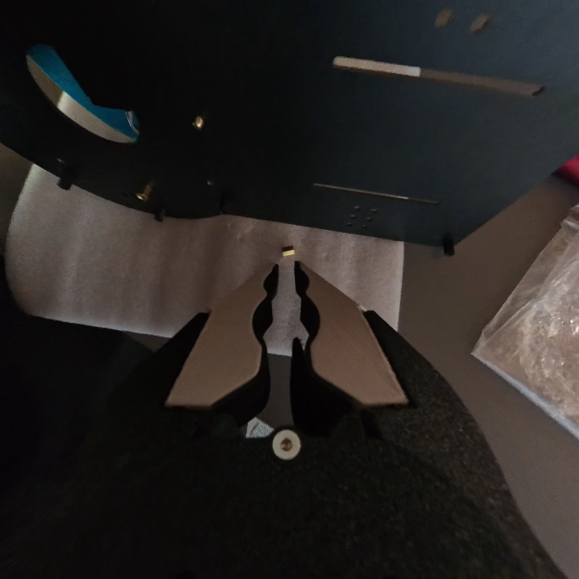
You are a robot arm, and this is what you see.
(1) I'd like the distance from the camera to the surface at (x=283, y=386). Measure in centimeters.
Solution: 15.9 cm.
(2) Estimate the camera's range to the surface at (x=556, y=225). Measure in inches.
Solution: 6.3 in.
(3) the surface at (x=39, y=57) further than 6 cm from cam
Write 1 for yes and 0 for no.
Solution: 1
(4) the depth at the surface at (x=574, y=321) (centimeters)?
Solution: 14.9 cm.
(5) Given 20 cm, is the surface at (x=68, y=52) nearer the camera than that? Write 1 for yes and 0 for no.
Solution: 1
